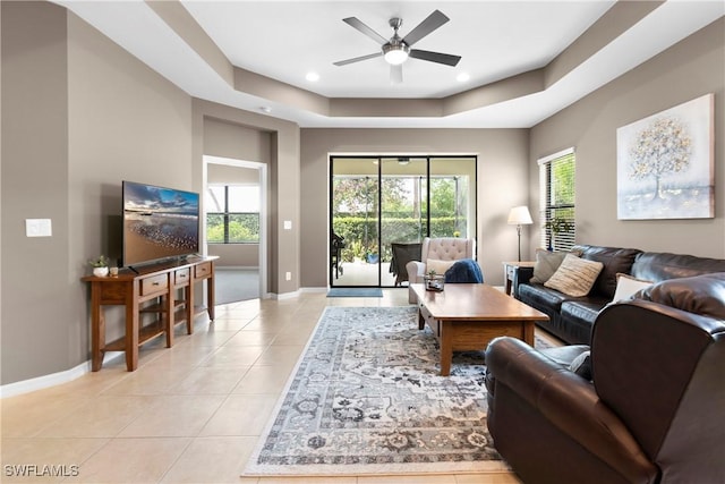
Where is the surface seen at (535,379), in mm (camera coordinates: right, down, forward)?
(682, 541, 1323)

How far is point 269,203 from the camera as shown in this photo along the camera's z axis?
5527 millimetres

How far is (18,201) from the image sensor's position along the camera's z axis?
2.44 metres

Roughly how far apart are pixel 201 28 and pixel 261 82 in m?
1.15

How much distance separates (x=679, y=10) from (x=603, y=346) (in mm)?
3054

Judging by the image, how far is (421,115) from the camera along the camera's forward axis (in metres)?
5.36

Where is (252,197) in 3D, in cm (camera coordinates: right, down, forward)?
(-326, -131, 991)

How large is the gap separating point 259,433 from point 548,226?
4.87 meters

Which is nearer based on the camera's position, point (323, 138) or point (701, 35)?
point (701, 35)

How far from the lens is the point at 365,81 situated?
4672 millimetres

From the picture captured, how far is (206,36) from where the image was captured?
3.48m

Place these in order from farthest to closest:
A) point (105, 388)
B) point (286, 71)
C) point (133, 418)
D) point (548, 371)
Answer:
point (286, 71) > point (105, 388) > point (133, 418) > point (548, 371)

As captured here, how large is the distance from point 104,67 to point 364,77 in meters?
2.88

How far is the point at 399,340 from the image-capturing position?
11.2 feet

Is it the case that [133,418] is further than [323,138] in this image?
No

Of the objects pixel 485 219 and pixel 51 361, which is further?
pixel 485 219

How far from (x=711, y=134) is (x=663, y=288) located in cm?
268

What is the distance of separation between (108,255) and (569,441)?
11.9ft

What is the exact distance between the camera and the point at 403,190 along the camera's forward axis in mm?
6316

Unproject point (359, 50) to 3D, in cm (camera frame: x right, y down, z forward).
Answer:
(-3, -221, 388)

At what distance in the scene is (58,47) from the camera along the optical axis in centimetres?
257

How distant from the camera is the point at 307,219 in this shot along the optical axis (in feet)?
19.6

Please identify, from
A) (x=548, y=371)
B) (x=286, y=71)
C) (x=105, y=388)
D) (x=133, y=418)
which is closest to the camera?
(x=548, y=371)
